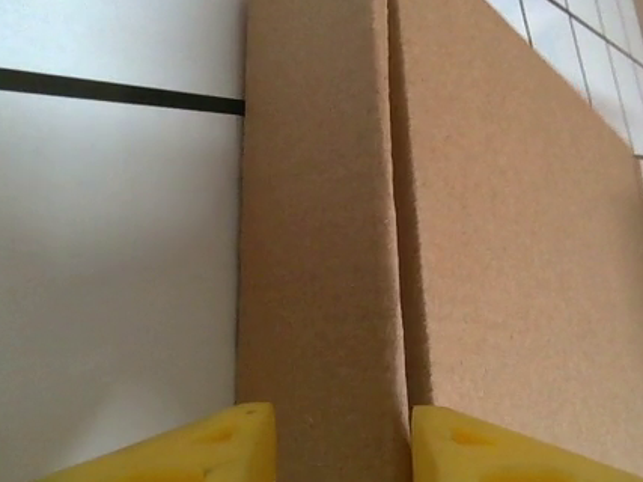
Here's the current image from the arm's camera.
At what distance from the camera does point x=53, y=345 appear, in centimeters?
9.9 centimeters
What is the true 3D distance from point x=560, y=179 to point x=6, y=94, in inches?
5.6 inches
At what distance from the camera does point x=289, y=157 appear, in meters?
0.122 meters
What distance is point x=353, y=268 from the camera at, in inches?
4.1 inches
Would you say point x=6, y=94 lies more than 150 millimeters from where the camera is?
no
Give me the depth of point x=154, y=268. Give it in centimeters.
11.6 centimeters
